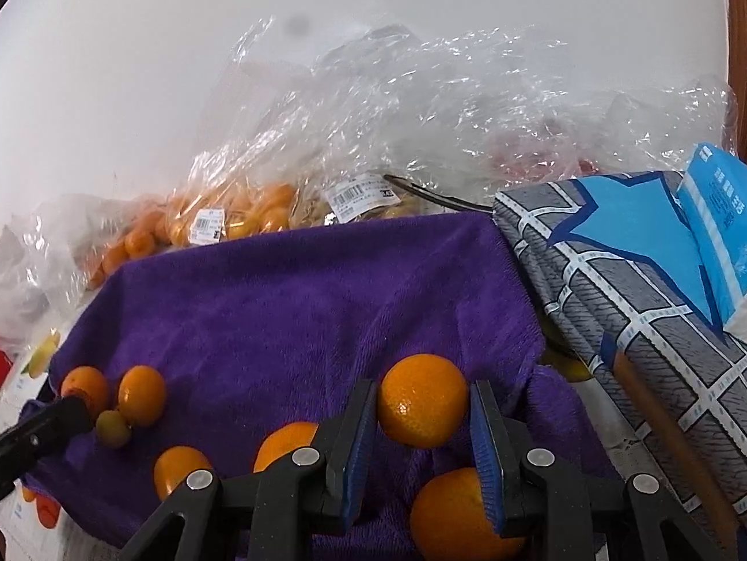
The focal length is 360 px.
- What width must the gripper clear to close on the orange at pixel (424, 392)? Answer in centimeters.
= 2.9
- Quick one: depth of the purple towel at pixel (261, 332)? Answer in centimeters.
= 20.5
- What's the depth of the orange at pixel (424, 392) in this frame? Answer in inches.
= 4.2
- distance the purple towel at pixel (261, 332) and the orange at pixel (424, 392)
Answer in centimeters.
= 14.2
